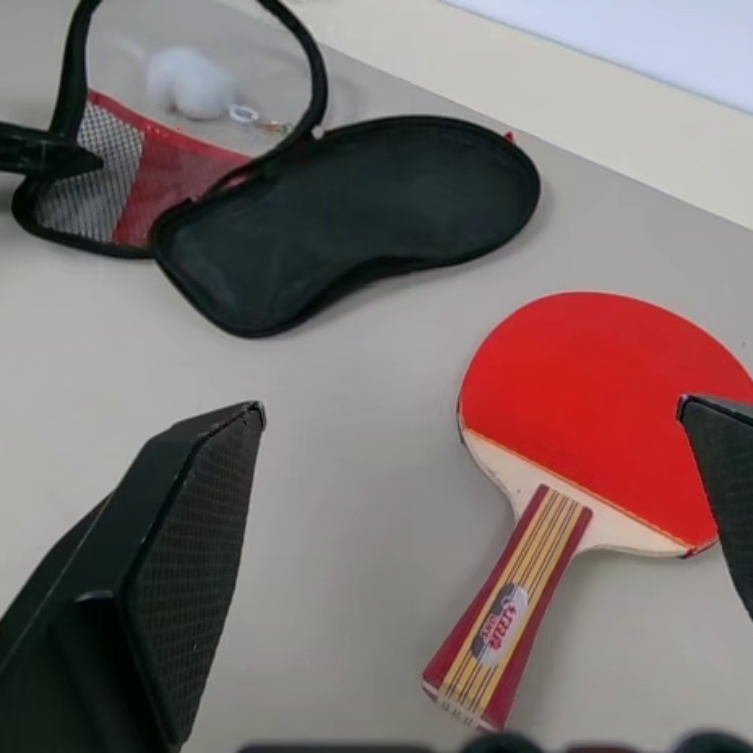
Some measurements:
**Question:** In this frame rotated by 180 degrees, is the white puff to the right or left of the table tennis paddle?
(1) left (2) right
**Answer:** 2

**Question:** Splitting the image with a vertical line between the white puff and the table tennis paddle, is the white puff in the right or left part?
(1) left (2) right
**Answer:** 1

